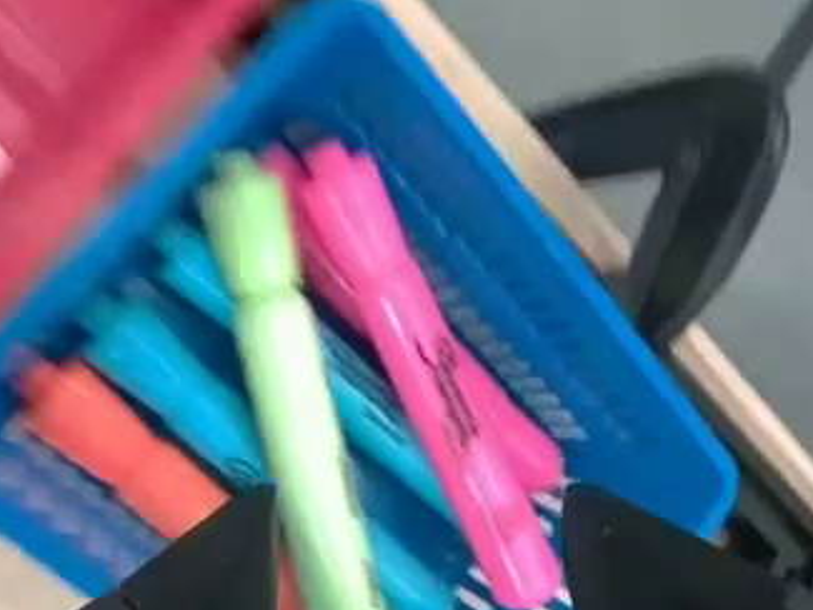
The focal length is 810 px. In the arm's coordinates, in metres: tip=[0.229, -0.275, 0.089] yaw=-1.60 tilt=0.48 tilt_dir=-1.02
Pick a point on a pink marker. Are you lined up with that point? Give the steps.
Pink marker: pixel (414, 393)
Spot straight below the gripper: (258, 426)
Offset right in the image ~ 0.036 m
Offset up in the image ~ 0.006 m
Image right, in the arm's axes = (cos(yaw), sin(yaw)) = (cos(-1.60), sin(-1.60)) = (-0.029, -1.000)
Image up, in the arm's axes = (-sin(yaw), cos(yaw)) = (1.000, -0.029)
Move = offset right * image right + offset up * image up = 0.036 * (-0.029, -1.000) + 0.006 * (1.000, -0.029) = (0.005, -0.036) m
New position = tip + move = (0.229, -0.275) + (0.005, -0.036) = (0.234, -0.311) m
Length of the move = sqrt(0.005**2 + (-0.036)**2) = 0.036 m
Lined up (within 0.02 m)? 0.036 >= 0.02, so no
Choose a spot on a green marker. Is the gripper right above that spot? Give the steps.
Green marker: pixel (288, 441)
Spot straight below the gripper: (258, 426)
Offset right in the image ~ 0.006 m
Offset up in the image ~ -0.003 m
Image right, in the arm's axes = (cos(yaw), sin(yaw)) = (cos(-1.60), sin(-1.60)) = (-0.029, -1.000)
Image up, in the arm's axes = (-sin(yaw), cos(yaw)) = (1.000, -0.029)
Move = offset right * image right + offset up * image up = 0.006 * (-0.029, -1.000) + (-0.003) * (1.000, -0.029) = (-0.003, -0.006) m
New position = tip + move = (0.229, -0.275) + (-0.003, -0.006) = (0.226, -0.281) m
Length of the move = sqrt((-0.003)**2 + (-0.006)**2) = 0.007 m
Lined up (within 0.02 m)? 0.007 < 0.02, so yes
